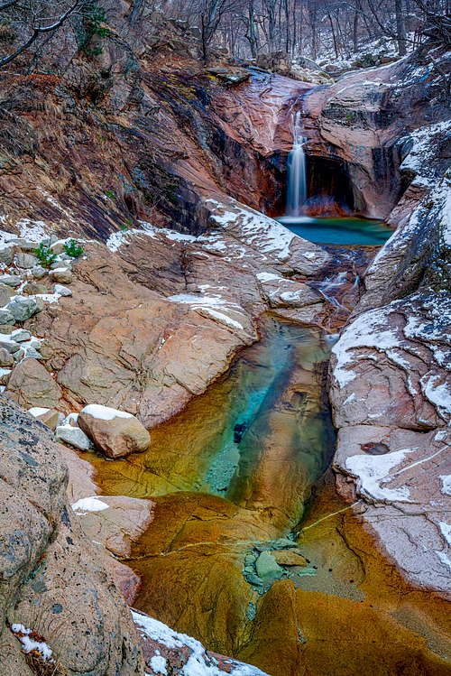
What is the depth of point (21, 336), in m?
5.74
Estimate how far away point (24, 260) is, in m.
6.50
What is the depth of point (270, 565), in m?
3.32
